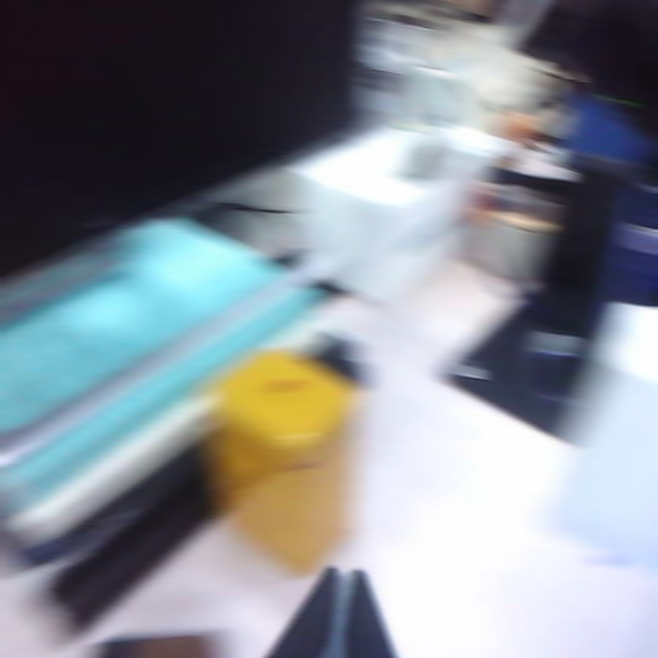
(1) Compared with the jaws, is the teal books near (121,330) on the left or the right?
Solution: Relative to the end effector, the teal books near (121,330) falls on the left.
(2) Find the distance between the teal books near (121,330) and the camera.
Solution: Seen from the camera, the teal books near (121,330) lies at a depth of 18.3 in.
